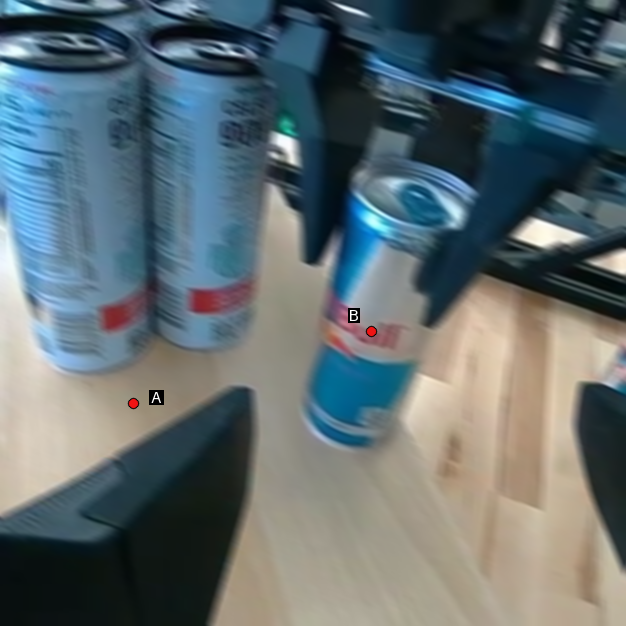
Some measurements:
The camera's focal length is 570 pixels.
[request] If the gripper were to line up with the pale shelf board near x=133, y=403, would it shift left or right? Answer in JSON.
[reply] {"value": "left"}
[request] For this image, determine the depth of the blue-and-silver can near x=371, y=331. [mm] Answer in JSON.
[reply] {"value_mm": 236}
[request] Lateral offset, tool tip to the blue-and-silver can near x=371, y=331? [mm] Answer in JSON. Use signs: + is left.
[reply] {"left_mm": 7}
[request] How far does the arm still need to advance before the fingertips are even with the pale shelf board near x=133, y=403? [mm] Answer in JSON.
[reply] {"value_mm": 151}
